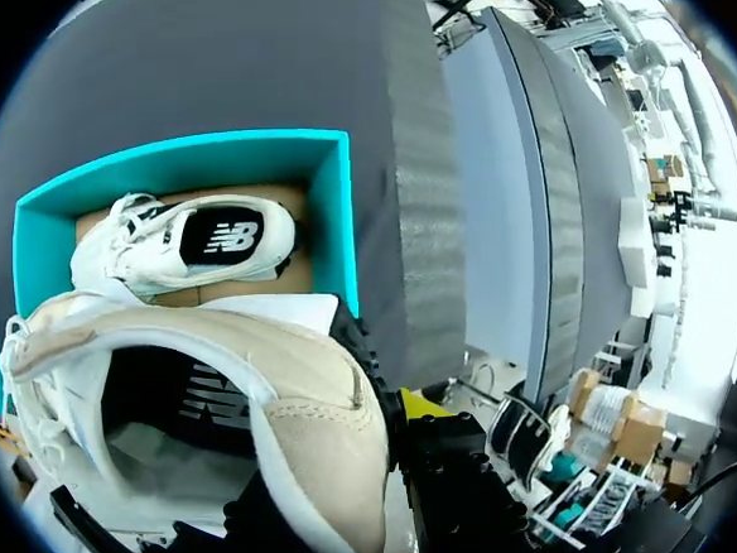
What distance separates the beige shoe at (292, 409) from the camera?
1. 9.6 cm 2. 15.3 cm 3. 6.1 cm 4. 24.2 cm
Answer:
3. 6.1 cm
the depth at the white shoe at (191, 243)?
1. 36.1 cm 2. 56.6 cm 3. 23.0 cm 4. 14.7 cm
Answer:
3. 23.0 cm
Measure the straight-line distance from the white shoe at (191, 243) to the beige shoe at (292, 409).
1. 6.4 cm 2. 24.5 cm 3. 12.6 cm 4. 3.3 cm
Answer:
2. 24.5 cm
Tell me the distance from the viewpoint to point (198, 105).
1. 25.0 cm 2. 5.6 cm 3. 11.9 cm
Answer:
1. 25.0 cm
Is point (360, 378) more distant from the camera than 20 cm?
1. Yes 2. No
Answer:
2. No
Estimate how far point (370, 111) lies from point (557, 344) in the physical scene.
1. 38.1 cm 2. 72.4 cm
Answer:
2. 72.4 cm
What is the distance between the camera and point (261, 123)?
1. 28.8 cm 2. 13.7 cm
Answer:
1. 28.8 cm
